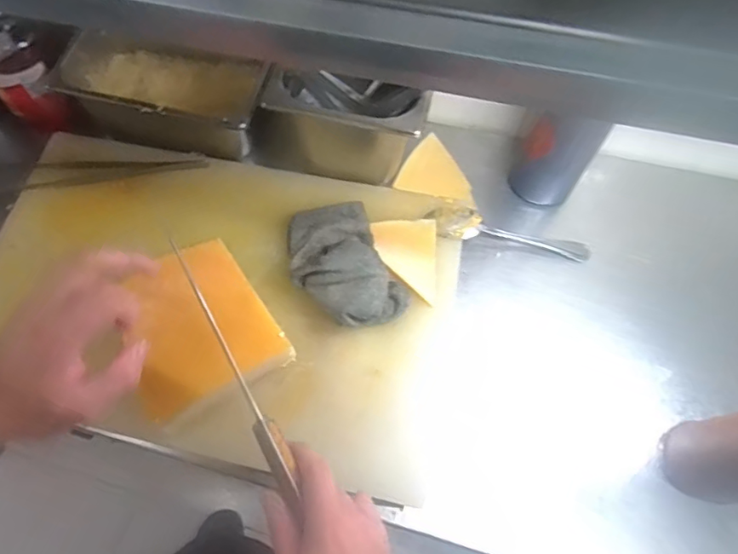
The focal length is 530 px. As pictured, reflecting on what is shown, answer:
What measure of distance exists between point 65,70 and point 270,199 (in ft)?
1.02

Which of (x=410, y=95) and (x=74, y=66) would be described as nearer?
(x=410, y=95)

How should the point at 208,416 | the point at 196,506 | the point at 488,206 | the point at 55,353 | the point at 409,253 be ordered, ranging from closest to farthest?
the point at 55,353
the point at 208,416
the point at 409,253
the point at 488,206
the point at 196,506

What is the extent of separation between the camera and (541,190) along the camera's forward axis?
66.7 cm

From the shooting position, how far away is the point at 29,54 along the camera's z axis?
0.62 metres

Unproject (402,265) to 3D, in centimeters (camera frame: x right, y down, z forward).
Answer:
(3.6, -1.3, 59.8)

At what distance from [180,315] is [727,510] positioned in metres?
0.55

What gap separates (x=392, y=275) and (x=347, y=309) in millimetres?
75

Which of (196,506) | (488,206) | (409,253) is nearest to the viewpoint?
(409,253)

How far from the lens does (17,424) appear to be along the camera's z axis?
30.4 centimetres

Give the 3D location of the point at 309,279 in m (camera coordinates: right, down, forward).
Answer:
(-0.065, 0.002, 0.566)

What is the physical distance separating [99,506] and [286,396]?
3.570ft

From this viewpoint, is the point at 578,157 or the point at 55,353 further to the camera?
the point at 578,157

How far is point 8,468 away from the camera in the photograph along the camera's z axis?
129.1 cm

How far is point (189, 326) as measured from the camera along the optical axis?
0.45 metres

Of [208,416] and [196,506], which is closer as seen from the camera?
[208,416]

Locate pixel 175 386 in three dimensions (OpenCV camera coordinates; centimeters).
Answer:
(-16.6, 9.4, 43.9)

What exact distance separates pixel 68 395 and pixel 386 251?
1.218ft

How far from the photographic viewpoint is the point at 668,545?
53.4 centimetres

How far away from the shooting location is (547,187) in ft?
2.17

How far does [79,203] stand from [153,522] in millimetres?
1003

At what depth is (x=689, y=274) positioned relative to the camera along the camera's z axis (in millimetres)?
637

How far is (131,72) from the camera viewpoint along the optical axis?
69.8 cm
